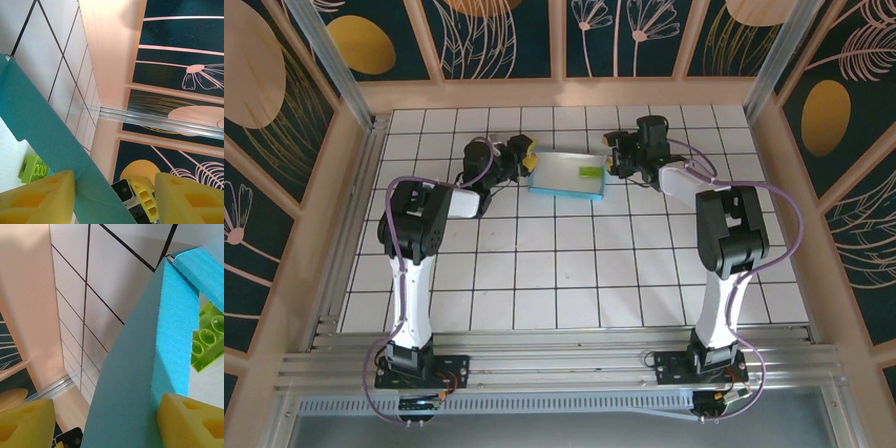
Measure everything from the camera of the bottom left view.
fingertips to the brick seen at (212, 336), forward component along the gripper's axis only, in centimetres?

7.0 cm

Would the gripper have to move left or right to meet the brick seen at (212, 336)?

right

